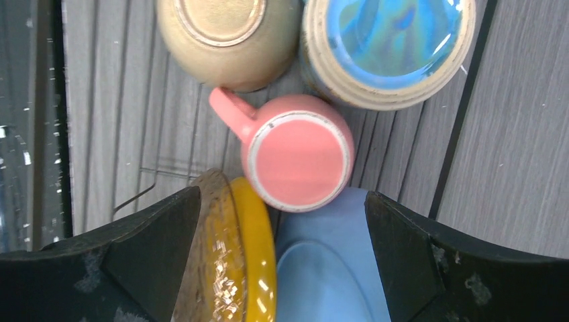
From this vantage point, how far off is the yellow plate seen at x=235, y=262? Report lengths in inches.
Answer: approximately 7.4 in
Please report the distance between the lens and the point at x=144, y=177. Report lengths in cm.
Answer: approximately 29.3 cm
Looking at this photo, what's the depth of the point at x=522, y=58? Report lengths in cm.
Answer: approximately 27.5 cm
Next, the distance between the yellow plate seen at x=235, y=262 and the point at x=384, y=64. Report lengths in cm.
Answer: approximately 14.5 cm
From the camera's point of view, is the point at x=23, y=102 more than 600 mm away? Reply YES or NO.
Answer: NO
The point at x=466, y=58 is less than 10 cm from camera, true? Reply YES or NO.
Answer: NO
